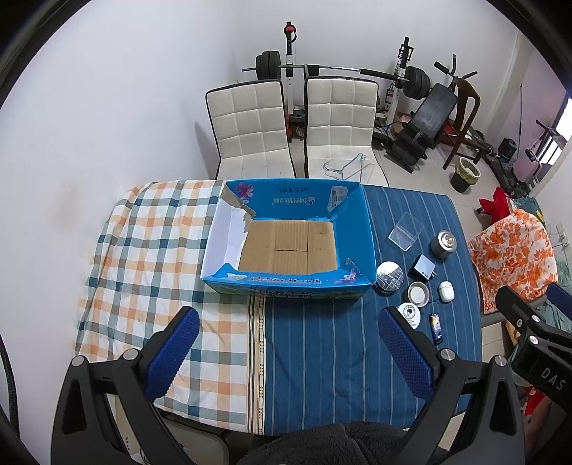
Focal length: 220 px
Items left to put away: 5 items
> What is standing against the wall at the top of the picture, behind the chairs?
It is a weight-lifting rack holding a barbell with black plates.
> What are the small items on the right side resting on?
They are resting on a table covered with a dark blue striped cloth.
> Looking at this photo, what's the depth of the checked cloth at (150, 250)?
562 mm.
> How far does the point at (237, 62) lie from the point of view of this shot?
1491 mm.
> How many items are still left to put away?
5 items
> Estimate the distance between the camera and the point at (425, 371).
62 mm.
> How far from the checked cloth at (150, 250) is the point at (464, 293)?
927 mm.
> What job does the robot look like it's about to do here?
Possibly packing small items away
